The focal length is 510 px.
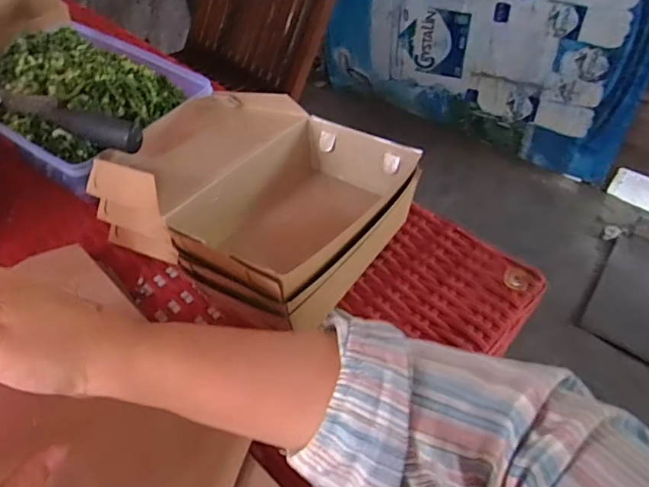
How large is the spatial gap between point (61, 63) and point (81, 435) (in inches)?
15.06

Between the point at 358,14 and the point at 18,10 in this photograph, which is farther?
the point at 358,14

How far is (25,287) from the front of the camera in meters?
0.243

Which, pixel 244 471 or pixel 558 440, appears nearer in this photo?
pixel 558 440

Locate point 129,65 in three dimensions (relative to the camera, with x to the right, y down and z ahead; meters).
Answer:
(-0.210, -0.192, 0.519)

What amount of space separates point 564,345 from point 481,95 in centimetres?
77.0

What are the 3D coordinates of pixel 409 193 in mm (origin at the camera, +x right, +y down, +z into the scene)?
(69, -44, 445)

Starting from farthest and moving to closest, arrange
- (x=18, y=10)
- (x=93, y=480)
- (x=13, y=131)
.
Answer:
(x=18, y=10) → (x=13, y=131) → (x=93, y=480)

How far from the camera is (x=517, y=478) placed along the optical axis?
0.271m

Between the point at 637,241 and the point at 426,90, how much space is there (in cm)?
73.8

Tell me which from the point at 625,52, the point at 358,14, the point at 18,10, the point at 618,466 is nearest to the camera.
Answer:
the point at 618,466

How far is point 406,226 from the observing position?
497mm

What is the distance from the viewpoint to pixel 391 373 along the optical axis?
0.277 metres

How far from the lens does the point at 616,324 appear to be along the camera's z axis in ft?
5.250

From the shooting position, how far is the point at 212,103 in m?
0.507

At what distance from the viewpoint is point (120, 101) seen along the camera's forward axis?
1.597 ft

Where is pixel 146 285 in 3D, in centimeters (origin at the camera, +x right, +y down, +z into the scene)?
(-15.3, 3.5, 42.6)

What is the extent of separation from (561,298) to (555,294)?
0.017 m

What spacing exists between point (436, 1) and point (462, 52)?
0.174m

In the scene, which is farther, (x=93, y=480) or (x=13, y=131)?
(x=13, y=131)

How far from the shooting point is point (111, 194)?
1.310 ft

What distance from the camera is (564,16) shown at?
1.360 metres

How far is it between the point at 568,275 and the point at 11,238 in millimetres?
1562
